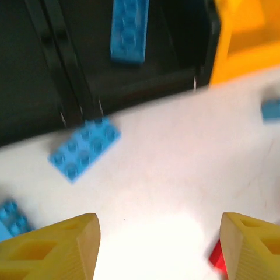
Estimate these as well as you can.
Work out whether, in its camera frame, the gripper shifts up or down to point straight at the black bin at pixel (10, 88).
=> up
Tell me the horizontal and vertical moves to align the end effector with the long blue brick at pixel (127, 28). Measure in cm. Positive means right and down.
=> [-2.9, -7.3]
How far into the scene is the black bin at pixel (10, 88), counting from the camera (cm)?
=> 21.0
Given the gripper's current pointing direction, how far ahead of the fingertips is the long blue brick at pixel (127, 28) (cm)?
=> 16.6
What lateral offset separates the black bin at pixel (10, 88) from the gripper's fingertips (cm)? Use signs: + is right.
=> -13.7
